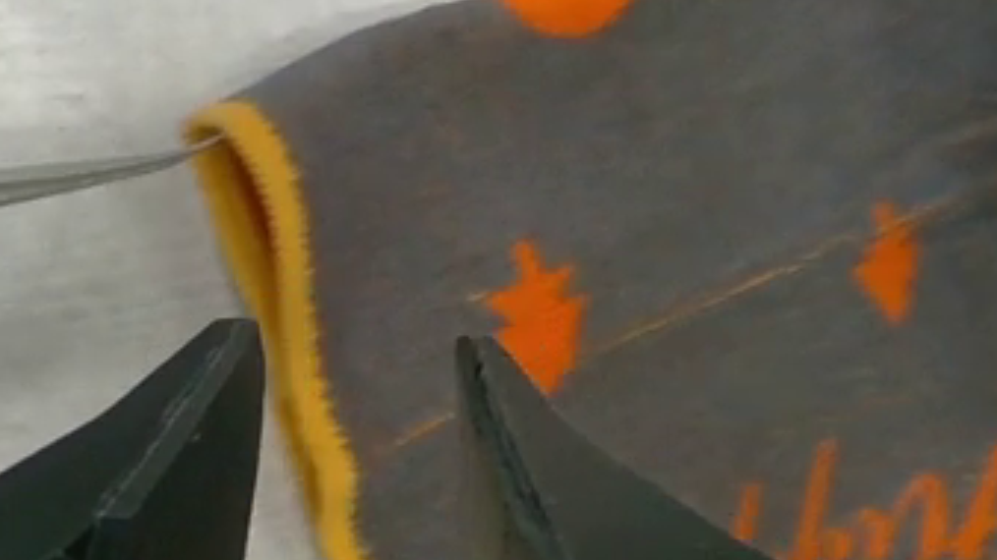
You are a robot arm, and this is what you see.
Teleop check — nudging the hand 30 centimetres forward, would it still be short of the towel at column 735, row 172?
A. No
B. Yes
Answer: A
how much to nudge the hand left or right for the towel
A. right by 9.3 centimetres
B. left by 9.3 centimetres
Answer: A
